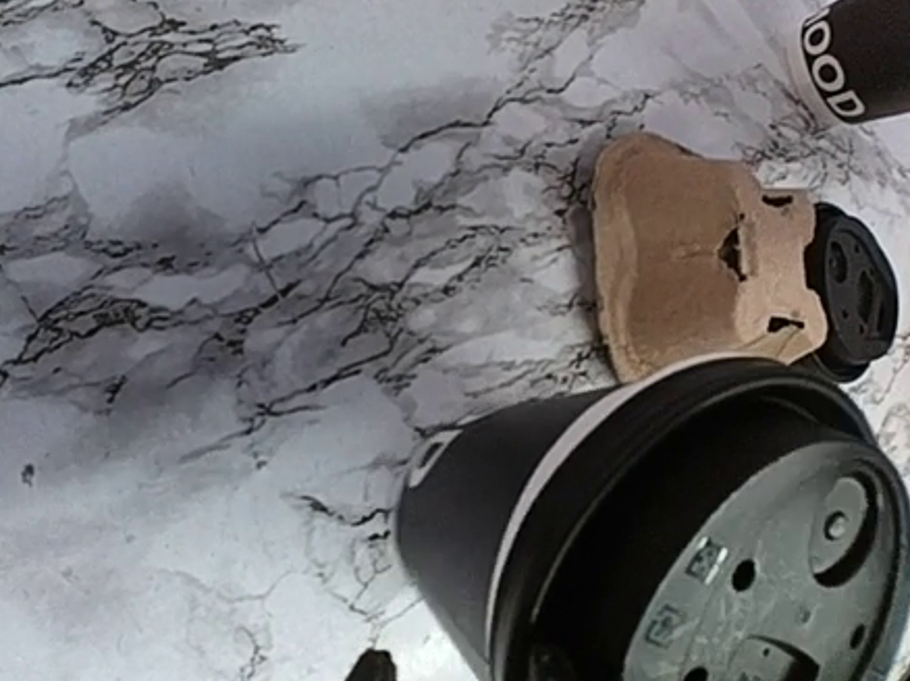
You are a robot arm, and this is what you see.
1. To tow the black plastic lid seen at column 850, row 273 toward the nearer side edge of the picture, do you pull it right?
Yes.
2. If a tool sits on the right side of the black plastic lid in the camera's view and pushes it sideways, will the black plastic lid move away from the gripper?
No.
